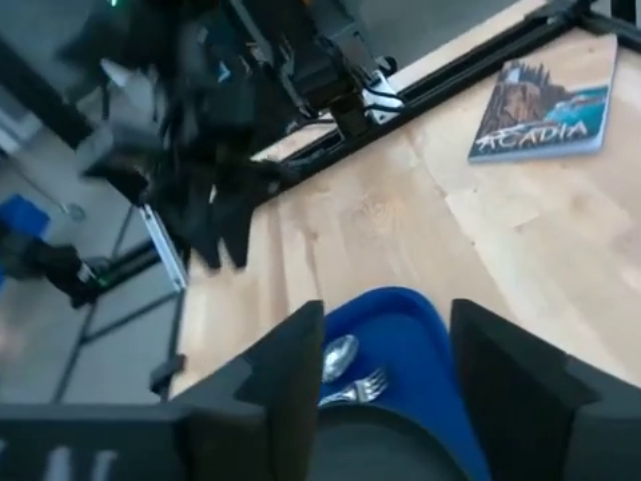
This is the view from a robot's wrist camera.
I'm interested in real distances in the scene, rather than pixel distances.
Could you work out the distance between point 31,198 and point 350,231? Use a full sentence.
A string stretched from point 31,198 to point 350,231 would measure 456.2 cm.
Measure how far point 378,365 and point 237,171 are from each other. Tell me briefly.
The distance separating point 378,365 and point 237,171 is roughly 22.8 cm.
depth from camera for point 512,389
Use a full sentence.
In this image, the depth of point 512,389 is roughly 7.3 cm.
